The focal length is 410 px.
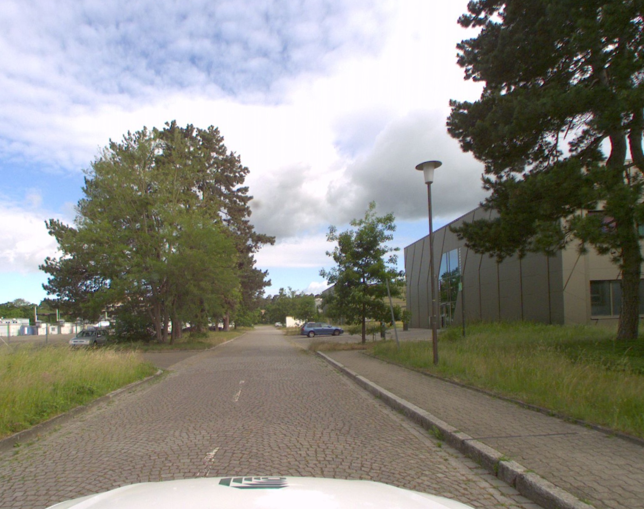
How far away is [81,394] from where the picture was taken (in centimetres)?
770

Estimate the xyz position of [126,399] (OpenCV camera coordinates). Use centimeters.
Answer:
(-440, 317, 832)

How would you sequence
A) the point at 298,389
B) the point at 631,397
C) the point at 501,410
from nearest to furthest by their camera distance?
the point at 631,397
the point at 501,410
the point at 298,389

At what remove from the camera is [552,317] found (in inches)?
1094

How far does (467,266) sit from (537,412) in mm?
33896

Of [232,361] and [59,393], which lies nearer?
[59,393]

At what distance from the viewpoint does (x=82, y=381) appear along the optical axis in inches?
336

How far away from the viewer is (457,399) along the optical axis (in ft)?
24.5

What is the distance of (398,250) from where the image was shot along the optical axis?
23259mm

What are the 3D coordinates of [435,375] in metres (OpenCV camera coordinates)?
(2.62, 2.87, 10.10)

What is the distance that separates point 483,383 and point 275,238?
3265cm

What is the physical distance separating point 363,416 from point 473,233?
10.1m

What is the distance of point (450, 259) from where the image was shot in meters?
42.0

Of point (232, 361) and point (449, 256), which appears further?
point (449, 256)

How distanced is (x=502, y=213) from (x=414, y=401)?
364 inches

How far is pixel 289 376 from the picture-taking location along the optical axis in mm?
11473

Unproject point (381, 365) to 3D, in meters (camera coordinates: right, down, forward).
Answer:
(1.79, 3.46, 13.08)

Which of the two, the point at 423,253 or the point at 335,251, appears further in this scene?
the point at 423,253

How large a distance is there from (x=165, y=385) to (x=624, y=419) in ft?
30.4

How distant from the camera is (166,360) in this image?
17.6 meters

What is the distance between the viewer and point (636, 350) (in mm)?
13178

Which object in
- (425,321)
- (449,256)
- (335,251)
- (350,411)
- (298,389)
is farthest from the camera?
(425,321)

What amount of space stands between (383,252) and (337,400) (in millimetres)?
15883
